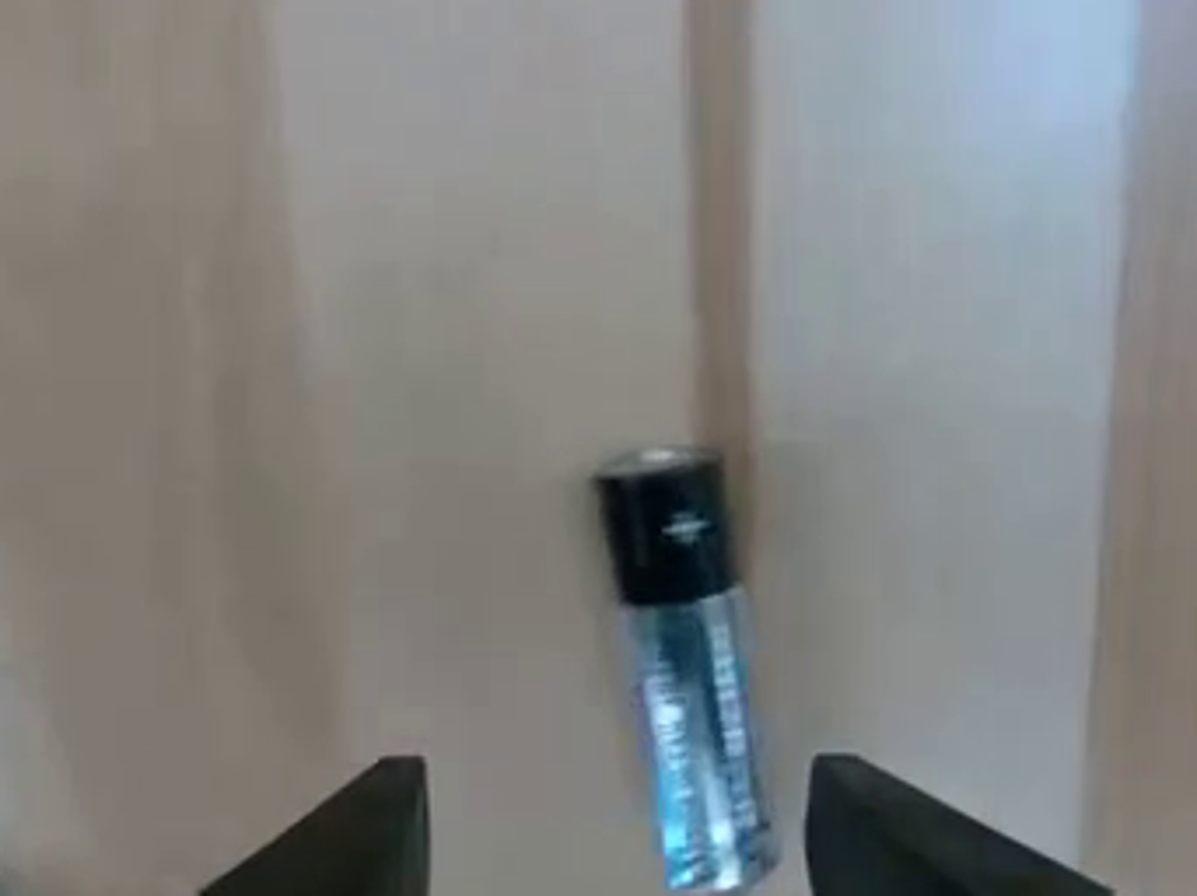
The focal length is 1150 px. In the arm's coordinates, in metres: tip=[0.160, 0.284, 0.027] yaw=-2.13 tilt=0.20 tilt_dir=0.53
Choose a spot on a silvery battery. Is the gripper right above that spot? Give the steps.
Silvery battery: at (666, 516)
Spot straight below the gripper: (629, 740)
Gap right in the image ≈ 0.004 m
Gap up in the image ≈ 0.026 m
Image right, in the arm's axes = (cos(yaw), sin(yaw)) = (cos(-2.13), sin(-2.13)) = (-0.531, -0.848)
Image up, in the arm's axes = (-sin(yaw), cos(yaw)) = (0.848, -0.531)
Move = gap right · image right + gap up · image up = 0.004 · (-0.531, -0.848) + 0.026 · (0.848, -0.531) = (0.020, -0.017) m
Target = tip + move = (0.160, 0.284) + (0.020, -0.017) = (0.180, 0.267) m
Distance to move = √(0.020² + (-0.017)²) = 0.026 m
Lined up (within 0.02 m)? 0.026 ≥ 0.02, so no
